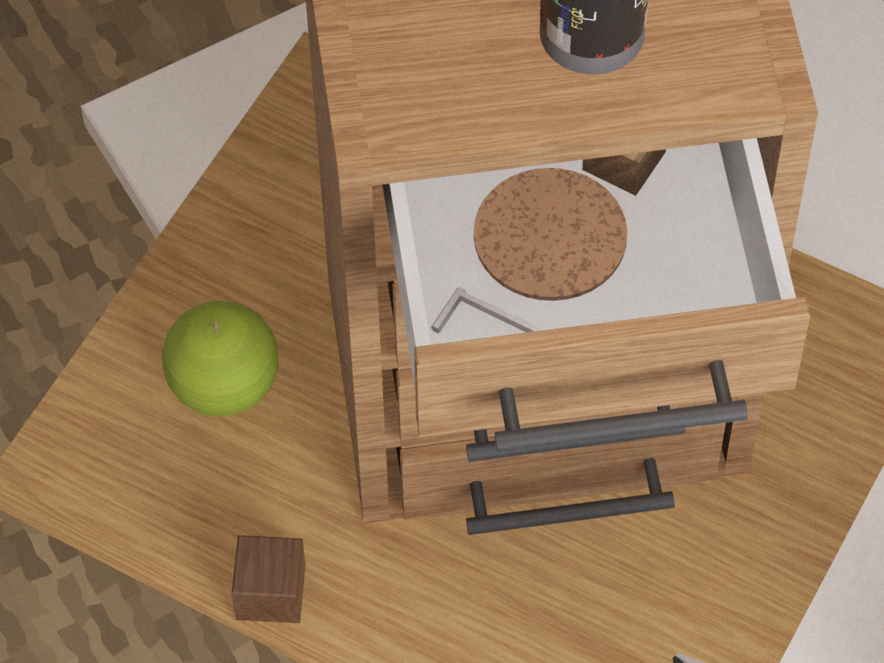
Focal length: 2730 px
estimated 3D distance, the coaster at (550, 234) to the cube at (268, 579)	0.3 metres
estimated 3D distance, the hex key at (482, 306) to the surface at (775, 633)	0.4 metres
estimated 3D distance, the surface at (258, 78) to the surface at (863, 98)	0.4 metres
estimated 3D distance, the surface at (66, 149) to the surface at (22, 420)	0.3 metres
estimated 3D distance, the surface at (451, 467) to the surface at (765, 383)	0.3 metres
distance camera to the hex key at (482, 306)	1.5 metres
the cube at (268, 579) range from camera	1.8 metres
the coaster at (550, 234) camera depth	1.6 metres
